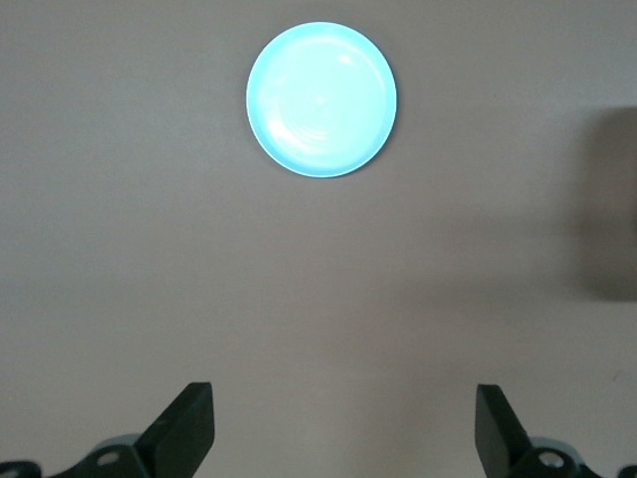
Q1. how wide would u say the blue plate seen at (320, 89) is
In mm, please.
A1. roughly 186 mm

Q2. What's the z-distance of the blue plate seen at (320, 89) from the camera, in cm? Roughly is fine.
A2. roughly 56 cm

